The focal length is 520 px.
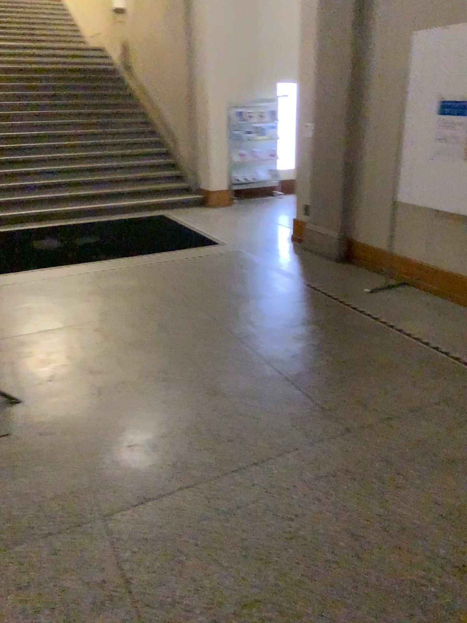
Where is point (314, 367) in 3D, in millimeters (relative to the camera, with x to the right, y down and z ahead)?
(490, 379, 3109)

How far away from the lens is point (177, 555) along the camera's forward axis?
1828mm

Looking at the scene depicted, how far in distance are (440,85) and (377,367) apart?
79.7 inches

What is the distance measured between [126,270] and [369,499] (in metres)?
3.50

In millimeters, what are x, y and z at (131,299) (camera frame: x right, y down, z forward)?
(-838, -44, 4266)

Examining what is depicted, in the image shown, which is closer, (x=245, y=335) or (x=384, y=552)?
(x=384, y=552)

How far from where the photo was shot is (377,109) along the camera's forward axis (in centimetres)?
454

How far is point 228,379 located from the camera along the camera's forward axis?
3.00m

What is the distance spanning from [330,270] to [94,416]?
2.96 m

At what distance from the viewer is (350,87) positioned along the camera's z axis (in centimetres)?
475

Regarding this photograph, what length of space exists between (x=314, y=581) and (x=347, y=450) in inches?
29.2

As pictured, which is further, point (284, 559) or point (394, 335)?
point (394, 335)

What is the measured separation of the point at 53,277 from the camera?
4867 mm

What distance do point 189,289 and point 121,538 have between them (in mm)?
2742

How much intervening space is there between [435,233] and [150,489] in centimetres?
298

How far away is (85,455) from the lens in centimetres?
236

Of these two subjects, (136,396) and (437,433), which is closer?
(437,433)

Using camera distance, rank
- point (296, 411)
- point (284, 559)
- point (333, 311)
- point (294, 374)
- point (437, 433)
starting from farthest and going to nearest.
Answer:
point (333, 311) > point (294, 374) > point (296, 411) > point (437, 433) > point (284, 559)

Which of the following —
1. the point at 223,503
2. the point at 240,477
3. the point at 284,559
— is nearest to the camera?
the point at 284,559

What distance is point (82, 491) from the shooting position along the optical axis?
2137 mm

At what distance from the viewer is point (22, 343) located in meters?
3.51

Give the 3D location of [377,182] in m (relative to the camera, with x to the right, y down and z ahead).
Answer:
(1.32, -1.12, 4.71)

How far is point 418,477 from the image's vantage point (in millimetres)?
2184
